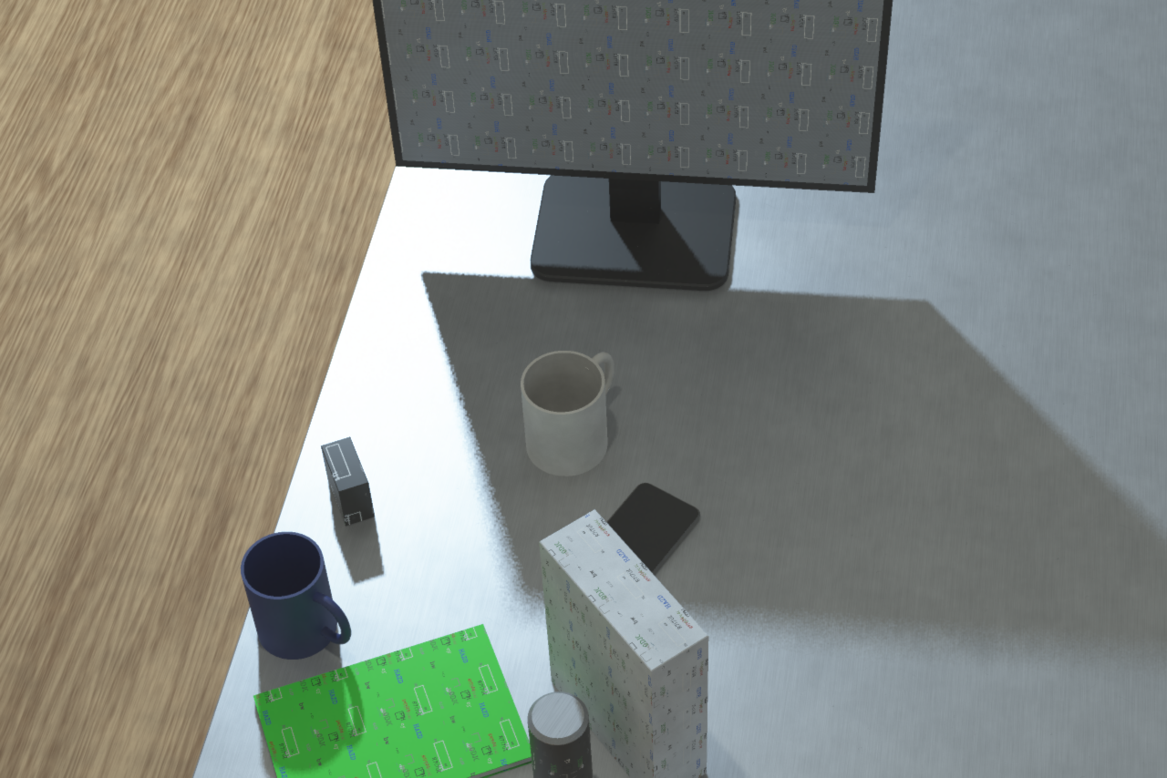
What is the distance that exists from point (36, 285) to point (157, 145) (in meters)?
0.344

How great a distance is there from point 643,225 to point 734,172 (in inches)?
5.46

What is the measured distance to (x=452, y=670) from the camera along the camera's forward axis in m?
2.004

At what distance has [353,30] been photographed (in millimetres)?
3654

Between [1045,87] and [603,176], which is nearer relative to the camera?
[603,176]

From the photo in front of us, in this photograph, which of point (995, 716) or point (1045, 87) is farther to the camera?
point (1045, 87)

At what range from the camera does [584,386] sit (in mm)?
2173

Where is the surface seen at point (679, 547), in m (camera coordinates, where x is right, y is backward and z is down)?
(0.095, -2.101, 0.157)

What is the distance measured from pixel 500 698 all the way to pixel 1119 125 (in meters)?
1.041

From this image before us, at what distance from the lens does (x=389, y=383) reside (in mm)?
2255

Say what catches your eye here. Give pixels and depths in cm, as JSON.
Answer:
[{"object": "mug", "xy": [297, 613], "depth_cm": 197.7}, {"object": "book", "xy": [399, 716], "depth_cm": 197.3}]

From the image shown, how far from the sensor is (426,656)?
2.015m

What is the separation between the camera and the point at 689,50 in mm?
2170

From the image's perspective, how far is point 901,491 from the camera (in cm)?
213.6

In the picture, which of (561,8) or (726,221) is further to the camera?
(726,221)

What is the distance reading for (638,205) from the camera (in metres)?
2.362

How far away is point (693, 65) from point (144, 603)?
1179 millimetres

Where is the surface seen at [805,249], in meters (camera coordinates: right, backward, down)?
(0.246, -2.360, -0.155)
